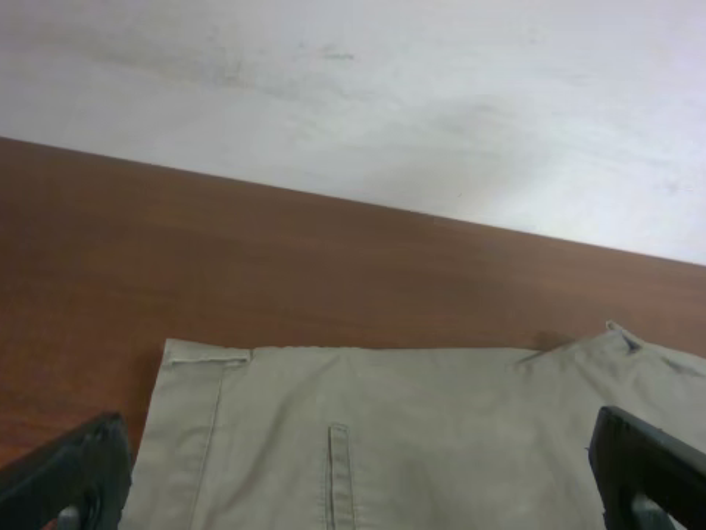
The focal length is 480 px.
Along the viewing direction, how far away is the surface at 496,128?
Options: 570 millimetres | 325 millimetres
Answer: 570 millimetres
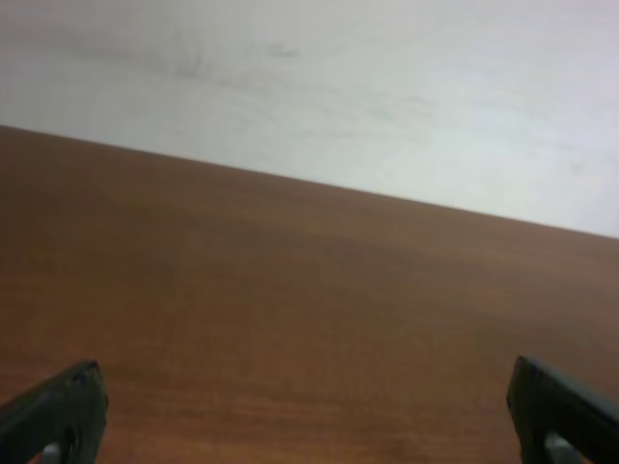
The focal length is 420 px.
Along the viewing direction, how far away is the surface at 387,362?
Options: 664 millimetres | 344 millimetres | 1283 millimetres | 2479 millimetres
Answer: 344 millimetres
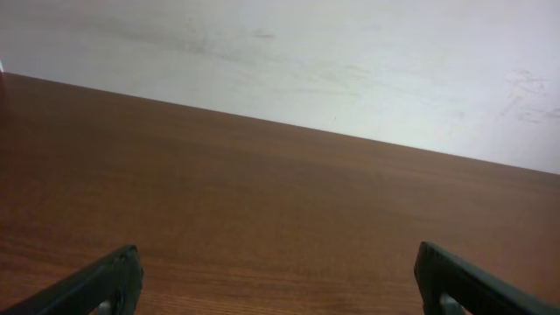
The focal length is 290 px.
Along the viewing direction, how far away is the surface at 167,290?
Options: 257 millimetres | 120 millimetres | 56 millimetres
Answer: 257 millimetres
